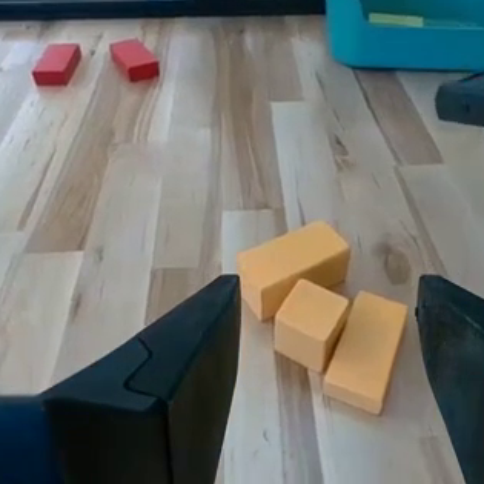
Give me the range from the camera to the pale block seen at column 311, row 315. 25 centimeters
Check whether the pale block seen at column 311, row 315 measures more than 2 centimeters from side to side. yes
